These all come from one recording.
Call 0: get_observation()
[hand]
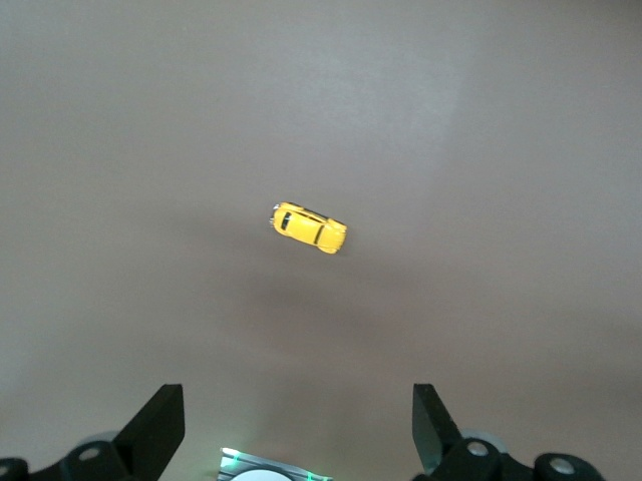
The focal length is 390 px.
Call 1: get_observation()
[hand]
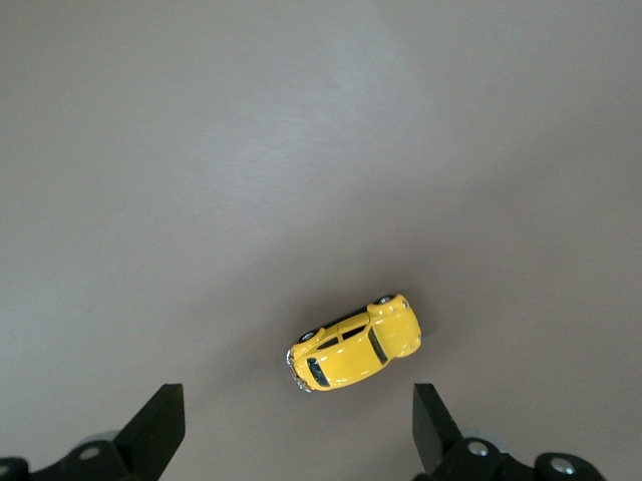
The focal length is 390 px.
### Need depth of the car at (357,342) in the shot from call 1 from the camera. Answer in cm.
Around 28.8 cm.

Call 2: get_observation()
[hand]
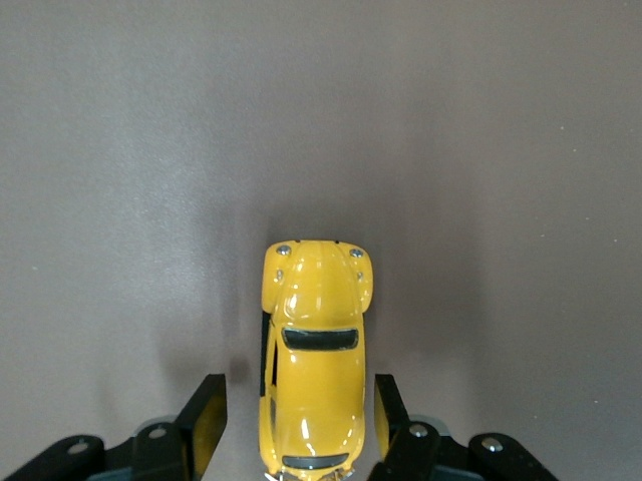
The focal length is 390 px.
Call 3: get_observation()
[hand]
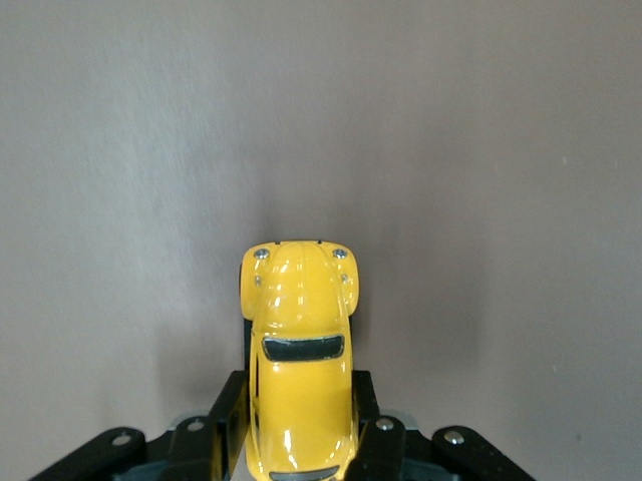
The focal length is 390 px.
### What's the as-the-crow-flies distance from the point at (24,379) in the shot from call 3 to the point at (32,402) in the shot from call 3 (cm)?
About 1.0 cm apart.

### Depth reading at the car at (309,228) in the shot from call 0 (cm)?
53.8 cm from the camera.

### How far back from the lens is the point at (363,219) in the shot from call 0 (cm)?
It's 56.7 cm away.

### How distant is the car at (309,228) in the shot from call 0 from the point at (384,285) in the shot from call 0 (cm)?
They're about 14.9 cm apart.

